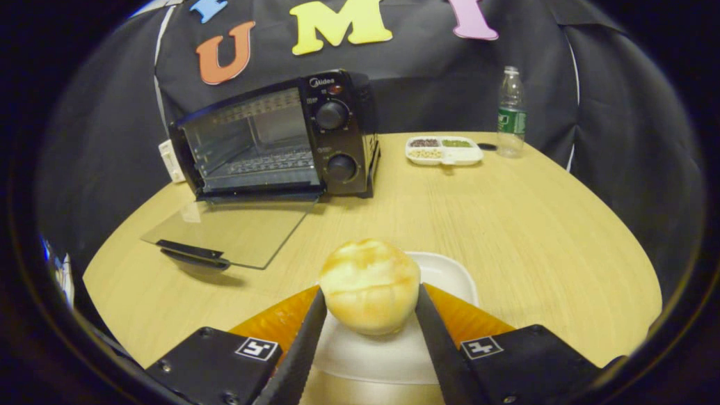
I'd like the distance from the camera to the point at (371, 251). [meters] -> 0.140
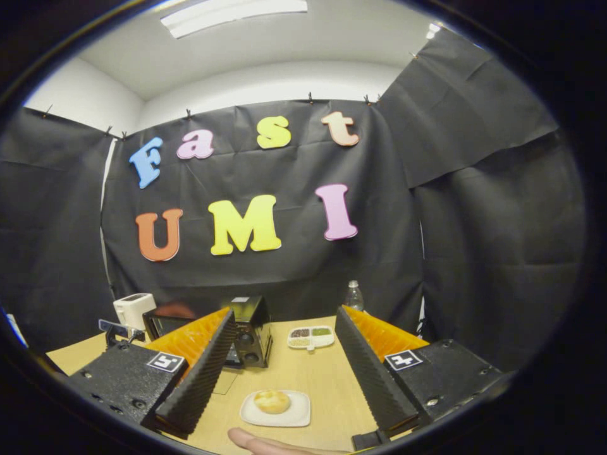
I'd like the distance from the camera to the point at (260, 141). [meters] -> 1.052
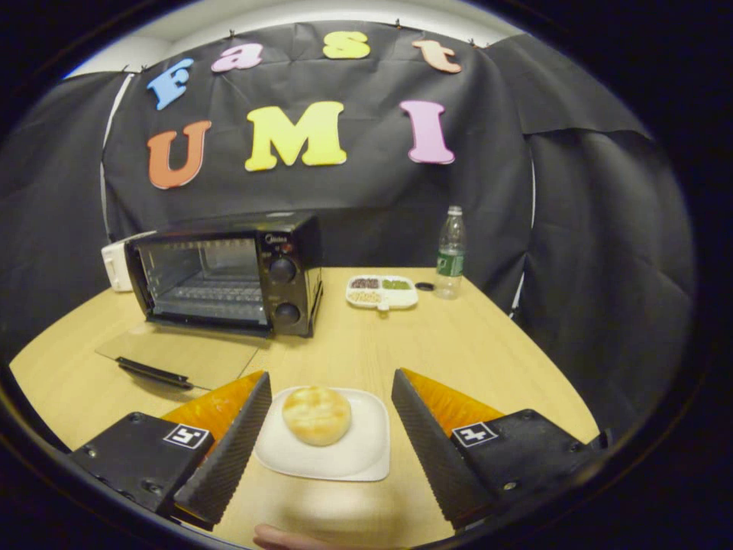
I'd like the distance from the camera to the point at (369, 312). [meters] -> 0.487
